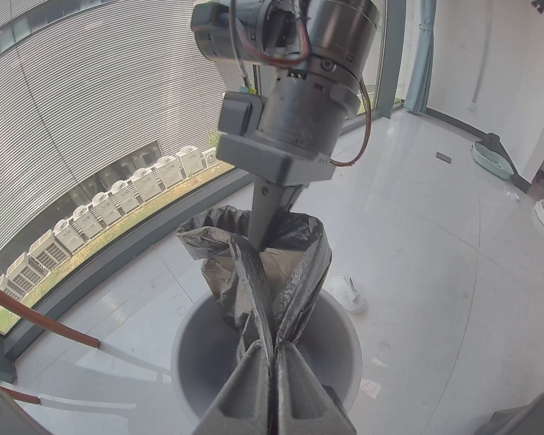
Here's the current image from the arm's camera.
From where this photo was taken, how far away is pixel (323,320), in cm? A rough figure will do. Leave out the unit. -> 25
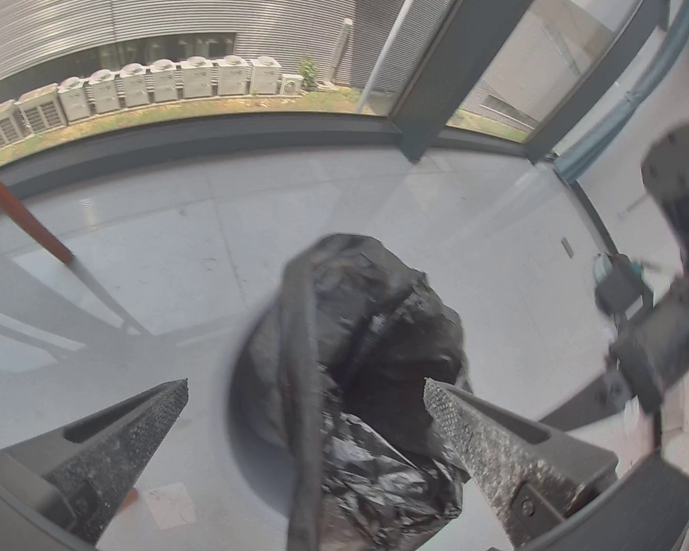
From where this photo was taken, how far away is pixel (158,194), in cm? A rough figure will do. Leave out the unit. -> 41
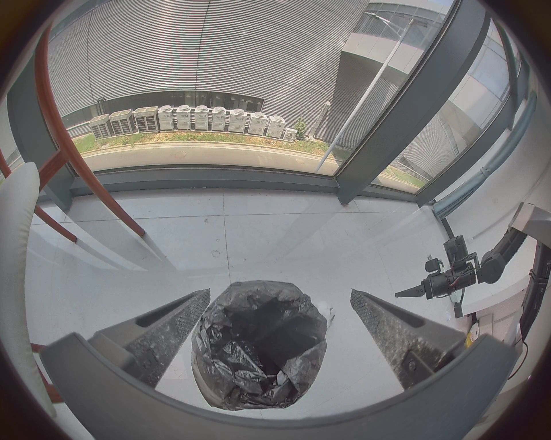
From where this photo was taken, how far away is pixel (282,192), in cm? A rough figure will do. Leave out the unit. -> 71
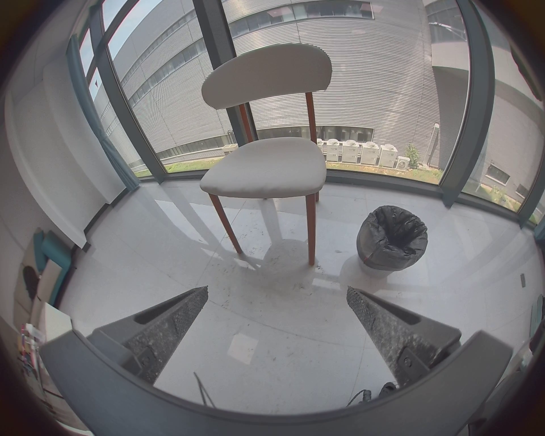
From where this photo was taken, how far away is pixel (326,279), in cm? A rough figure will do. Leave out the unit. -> 59
